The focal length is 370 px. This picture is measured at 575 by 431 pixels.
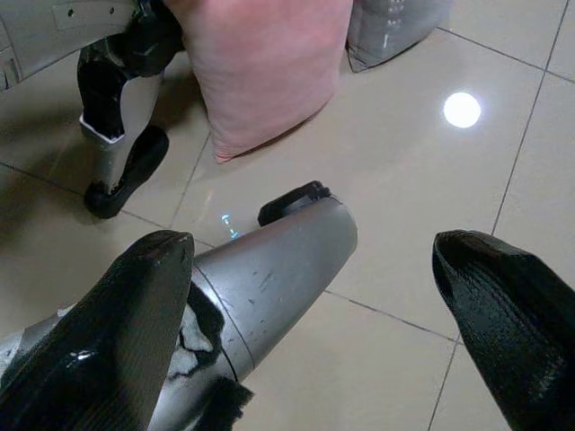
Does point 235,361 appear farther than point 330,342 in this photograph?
No

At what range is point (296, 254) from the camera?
0.744 feet

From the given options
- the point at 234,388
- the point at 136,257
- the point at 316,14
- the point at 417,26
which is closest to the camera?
the point at 136,257

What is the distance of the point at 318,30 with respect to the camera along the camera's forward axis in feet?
1.479

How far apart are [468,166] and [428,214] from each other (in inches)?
4.78

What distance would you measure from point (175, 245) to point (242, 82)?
411 millimetres

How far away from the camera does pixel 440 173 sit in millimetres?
677

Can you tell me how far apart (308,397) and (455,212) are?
420 millimetres

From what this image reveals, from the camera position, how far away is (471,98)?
2.284ft

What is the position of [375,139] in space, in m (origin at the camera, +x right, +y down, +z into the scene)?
(0.165, -0.135, 0.676)

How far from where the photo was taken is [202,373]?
0.159 m

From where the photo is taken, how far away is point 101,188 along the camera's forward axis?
23.44 inches

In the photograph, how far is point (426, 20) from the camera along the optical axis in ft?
2.001

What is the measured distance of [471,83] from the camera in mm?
700

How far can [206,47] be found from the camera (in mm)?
398

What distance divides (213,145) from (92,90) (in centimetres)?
26.0

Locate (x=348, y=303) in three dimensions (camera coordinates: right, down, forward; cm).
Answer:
(11.0, 16.2, 64.9)

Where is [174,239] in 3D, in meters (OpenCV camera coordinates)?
(-0.028, 0.007, 0.092)

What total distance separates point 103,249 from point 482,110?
2.427 feet

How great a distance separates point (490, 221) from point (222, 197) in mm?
495

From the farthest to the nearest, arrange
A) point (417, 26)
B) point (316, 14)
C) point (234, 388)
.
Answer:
1. point (417, 26)
2. point (316, 14)
3. point (234, 388)

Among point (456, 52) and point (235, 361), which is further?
point (456, 52)

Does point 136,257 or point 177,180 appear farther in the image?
point 177,180
